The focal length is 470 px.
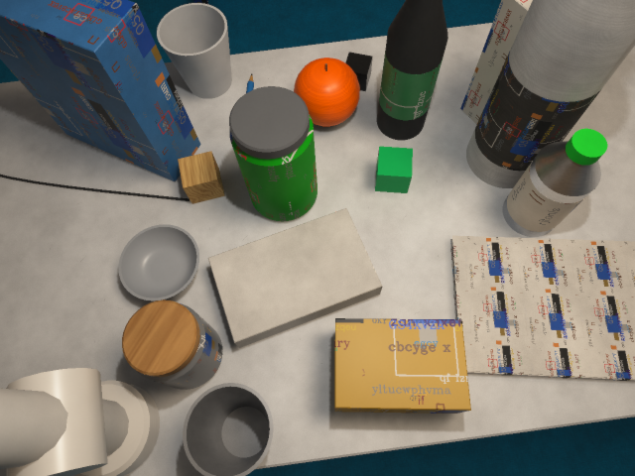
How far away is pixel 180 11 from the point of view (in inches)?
22.43

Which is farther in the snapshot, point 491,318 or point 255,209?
point 255,209

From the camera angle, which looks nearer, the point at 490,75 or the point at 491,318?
the point at 491,318

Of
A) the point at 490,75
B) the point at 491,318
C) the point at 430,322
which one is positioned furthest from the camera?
the point at 490,75

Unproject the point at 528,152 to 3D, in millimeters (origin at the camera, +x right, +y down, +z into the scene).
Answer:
(216, -88, 486)

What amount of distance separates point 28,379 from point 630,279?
565 millimetres

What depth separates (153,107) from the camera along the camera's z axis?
479mm

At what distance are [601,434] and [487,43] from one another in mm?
1075

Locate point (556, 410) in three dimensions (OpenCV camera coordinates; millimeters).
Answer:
(232, 167, 460)

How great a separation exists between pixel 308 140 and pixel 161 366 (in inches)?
9.31

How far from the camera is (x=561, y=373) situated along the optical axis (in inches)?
18.22

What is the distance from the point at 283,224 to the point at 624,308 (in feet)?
1.215

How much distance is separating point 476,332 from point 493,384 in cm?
5.2

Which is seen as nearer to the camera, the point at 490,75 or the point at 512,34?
the point at 512,34

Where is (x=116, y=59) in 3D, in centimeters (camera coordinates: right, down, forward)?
(-17.3, -15.4, 40.7)

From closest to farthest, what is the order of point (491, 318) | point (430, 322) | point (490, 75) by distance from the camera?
point (430, 322)
point (491, 318)
point (490, 75)

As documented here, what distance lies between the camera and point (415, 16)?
0.434m

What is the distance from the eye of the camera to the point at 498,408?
1.516 ft

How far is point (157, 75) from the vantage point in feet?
1.524

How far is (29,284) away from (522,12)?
0.583 m

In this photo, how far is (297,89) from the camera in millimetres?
556

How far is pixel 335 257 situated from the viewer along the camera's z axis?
49.7 cm

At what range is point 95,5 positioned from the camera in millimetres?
402
